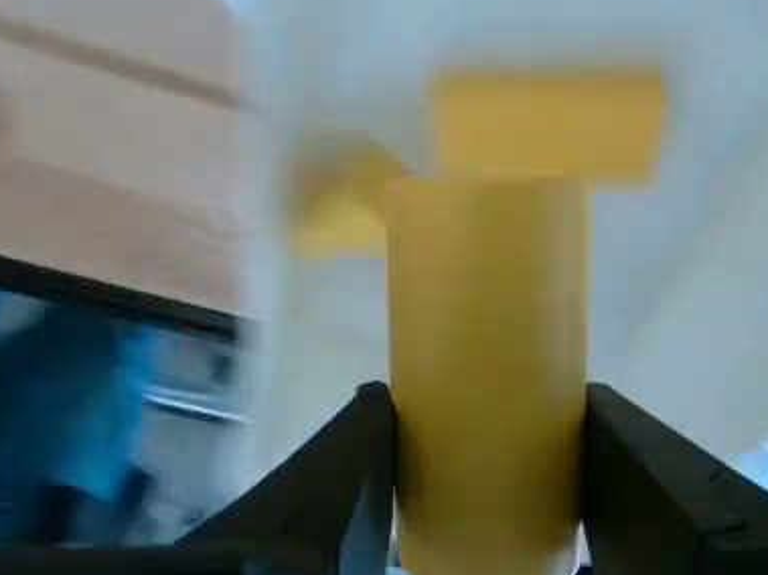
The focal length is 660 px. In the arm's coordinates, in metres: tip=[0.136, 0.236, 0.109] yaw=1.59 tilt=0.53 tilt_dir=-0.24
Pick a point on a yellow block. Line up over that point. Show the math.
Yellow block: pixel (487, 341)
Where the gripper would land: (470, 416)
Error right in the image ~ 0.000 m
Error up in the image ~ 0.025 m
Image right, in the arm's axes = (cos(yaw), sin(yaw)) = (cos(1.59), sin(1.59)) = (-0.019, 1.000)
Image up, in the arm's axes = (-sin(yaw), cos(yaw)) = (-1.000, -0.019)
Move = error right * image right + error up * image up = 0.000 * (-0.019, 1.000) + 0.025 * (-1.000, -0.019) = (-0.025, 0.000) m
New position = tip + move = (0.136, 0.236) + (-0.025, 0.000) = (0.111, 0.236) m
Distance to move = sqrt((-0.025)**2 + 0.000**2) = 0.025 m
Lined up before the move (within 0.02 m)? 0.025 >= 0.02, so no
